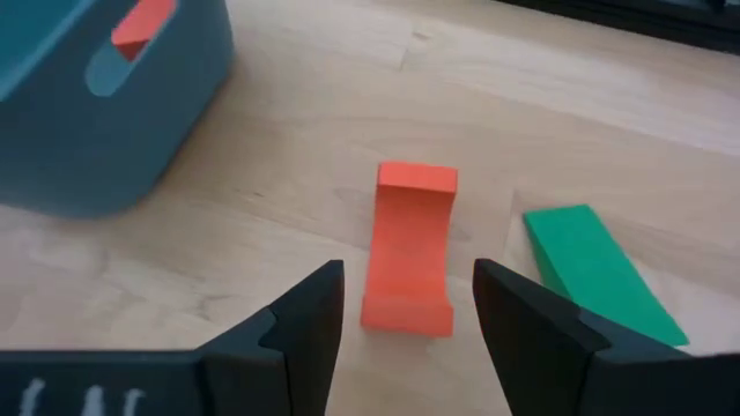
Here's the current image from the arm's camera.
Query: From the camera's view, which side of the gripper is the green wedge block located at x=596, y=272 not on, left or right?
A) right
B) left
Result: B
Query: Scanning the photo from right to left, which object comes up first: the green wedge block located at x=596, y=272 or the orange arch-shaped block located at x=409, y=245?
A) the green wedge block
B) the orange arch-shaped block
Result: A
